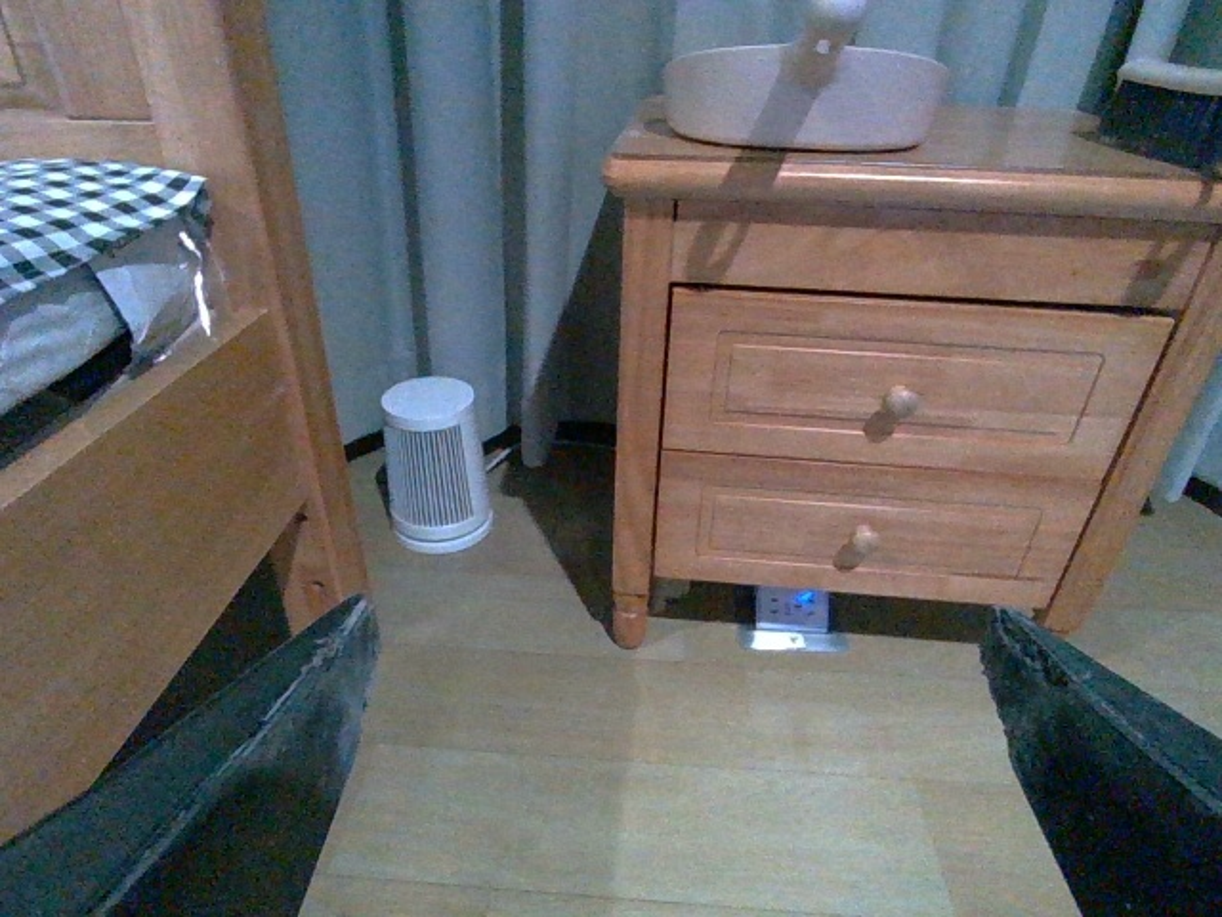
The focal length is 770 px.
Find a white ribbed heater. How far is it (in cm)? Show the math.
Position in the image: (434, 453)
Edge pixels: (421, 380), (447, 551)
Size in pixels = √((447 − 421)² + (551 − 380)²) = 173 px
Real size ≈ 21.0 cm
Depth = focal length × real size ÷ size in pixels = 770 × 21.0 ÷ 173 = 93.5 cm
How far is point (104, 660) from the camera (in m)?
0.374
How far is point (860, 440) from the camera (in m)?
0.645
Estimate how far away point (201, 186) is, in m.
0.473
